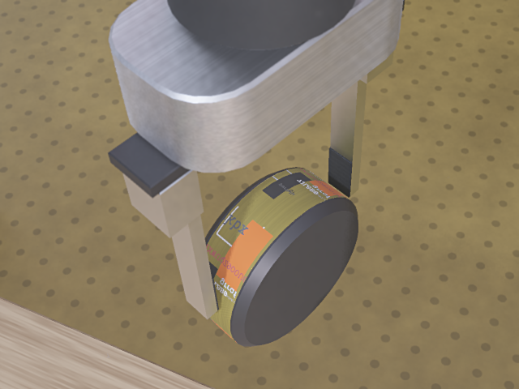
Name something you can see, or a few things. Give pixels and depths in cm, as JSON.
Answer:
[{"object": "can", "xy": [278, 254], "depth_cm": 34.3}]

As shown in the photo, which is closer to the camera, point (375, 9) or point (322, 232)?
point (375, 9)

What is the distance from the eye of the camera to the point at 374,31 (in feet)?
0.887

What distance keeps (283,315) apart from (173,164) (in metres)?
0.143

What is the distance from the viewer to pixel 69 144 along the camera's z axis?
1.672 meters

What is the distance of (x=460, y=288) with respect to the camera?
1.409 meters

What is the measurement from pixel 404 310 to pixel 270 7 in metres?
1.209

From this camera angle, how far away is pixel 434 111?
169.3 cm

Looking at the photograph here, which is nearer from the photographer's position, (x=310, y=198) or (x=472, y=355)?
(x=310, y=198)

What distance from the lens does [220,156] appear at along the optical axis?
253mm

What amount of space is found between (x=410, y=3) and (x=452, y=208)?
2.070 ft

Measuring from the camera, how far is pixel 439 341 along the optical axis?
134.5 cm

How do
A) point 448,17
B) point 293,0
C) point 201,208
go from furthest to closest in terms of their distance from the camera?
point 448,17
point 201,208
point 293,0

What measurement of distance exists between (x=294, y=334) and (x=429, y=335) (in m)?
0.225

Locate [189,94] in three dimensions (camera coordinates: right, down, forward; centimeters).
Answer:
(-2.0, -2.9, 23.5)

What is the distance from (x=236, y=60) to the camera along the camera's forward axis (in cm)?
24.3

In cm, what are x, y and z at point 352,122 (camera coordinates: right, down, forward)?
(4.0, -3.1, 35.0)

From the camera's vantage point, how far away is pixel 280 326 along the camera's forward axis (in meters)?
0.389
